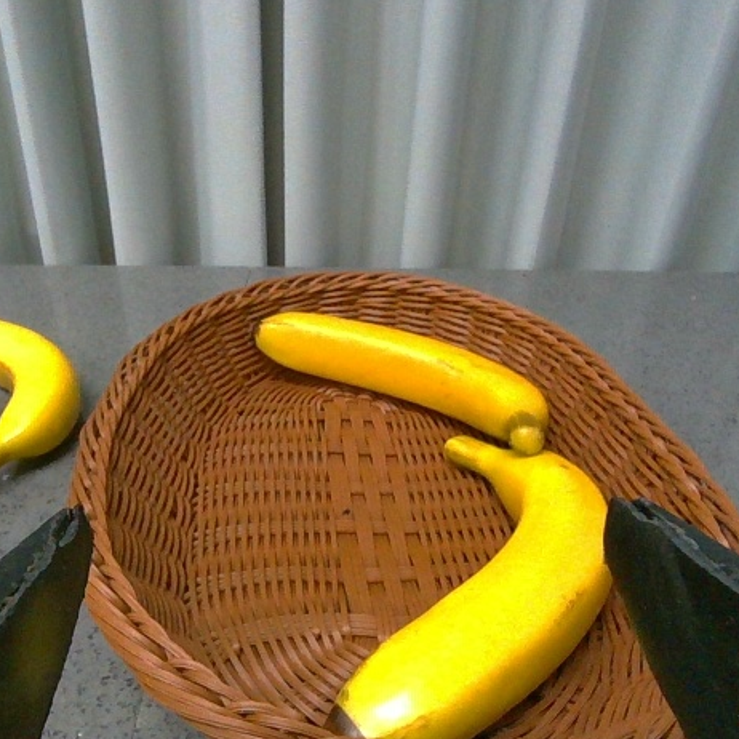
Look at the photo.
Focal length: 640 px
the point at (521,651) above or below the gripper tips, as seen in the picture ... below
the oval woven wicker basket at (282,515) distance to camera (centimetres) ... 31.2
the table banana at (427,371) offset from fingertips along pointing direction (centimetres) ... 24.1
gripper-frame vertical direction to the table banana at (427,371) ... down
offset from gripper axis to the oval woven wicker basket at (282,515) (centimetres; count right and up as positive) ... -0.6, -14.6
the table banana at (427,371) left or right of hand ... right
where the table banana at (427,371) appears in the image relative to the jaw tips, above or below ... above
